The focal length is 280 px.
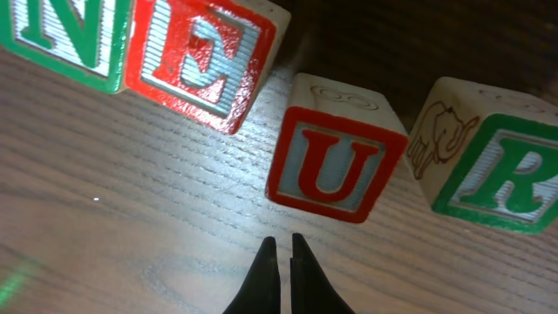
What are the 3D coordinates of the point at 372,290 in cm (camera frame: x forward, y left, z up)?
(13.8, -4.7, -6.6)

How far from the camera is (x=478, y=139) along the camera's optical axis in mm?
64

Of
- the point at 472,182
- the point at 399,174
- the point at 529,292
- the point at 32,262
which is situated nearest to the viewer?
the point at 472,182

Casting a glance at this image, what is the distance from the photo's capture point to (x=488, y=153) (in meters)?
0.065

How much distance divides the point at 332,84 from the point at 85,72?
0.066 metres

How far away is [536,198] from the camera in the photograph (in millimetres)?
69

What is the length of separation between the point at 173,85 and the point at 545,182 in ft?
0.299

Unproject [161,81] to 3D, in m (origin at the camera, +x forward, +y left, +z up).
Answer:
(0.066, 0.027, 0.017)

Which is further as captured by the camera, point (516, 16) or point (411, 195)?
point (411, 195)

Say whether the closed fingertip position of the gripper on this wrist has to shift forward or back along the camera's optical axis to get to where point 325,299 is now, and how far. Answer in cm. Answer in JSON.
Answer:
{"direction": "back", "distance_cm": 3.8}

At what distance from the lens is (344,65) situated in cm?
8.8

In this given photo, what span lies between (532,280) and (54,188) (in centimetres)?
22.0

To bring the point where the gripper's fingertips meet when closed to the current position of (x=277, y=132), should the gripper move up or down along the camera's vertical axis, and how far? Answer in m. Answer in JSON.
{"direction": "up", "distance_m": 0.043}

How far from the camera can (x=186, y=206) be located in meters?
0.127

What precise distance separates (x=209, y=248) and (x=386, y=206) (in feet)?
0.278

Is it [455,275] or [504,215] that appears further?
[455,275]

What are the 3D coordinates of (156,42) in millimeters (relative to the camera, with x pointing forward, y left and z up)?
(62, 26, 25)

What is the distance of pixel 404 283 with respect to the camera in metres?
0.133

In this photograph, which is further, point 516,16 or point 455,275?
point 455,275

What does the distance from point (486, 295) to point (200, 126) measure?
0.149 m

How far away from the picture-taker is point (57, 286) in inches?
6.88

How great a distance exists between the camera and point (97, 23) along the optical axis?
6.2cm

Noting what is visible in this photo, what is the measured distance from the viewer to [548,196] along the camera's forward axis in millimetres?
68

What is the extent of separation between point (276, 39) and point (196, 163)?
6.6cm

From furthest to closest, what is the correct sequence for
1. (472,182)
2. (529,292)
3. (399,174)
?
1. (529,292)
2. (399,174)
3. (472,182)

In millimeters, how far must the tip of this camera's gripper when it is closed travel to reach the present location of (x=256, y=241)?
38

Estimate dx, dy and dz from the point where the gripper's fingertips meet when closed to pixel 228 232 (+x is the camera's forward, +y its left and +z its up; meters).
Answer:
(0.036, 0.022, -0.001)
